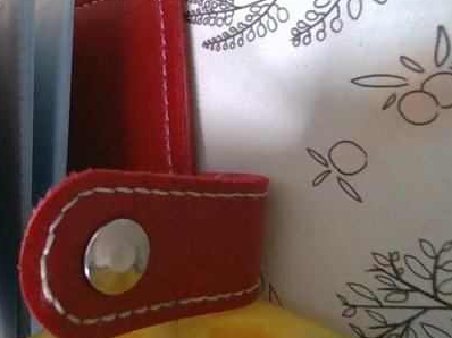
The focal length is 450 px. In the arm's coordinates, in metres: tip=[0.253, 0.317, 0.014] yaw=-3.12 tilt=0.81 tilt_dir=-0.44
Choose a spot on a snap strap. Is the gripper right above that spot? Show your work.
Snap strap: at (145, 248)
Spot straight below the gripper: (188, 290)
Offset right in the image ≈ 0.019 m (as if seen from straight overhead; perspective puts the point's pixel left of the landing spot)
Offset up in the image ≈ 0.024 m
Image right, in the arm's axes = (cos(yaw), sin(yaw)) = (cos(-3.12), sin(-3.12)) = (-1.000, -0.022)
Image up, in the arm's axes = (-sin(yaw), cos(yaw)) = (0.022, -1.000)
Move = offset right × image right + offset up × image up = 0.019 × (-1.000, -0.022) + 0.024 × (0.022, -1.000) = (-0.018, -0.024) m
Goal = tip + move = (0.253, 0.317) + (-0.018, -0.024) = (0.235, 0.293) m
Length of the move = √((-0.018)² + (-0.024)²) = 0.030 m
Lined up (within 0.02 m)? 0.030 ≥ 0.02, so no
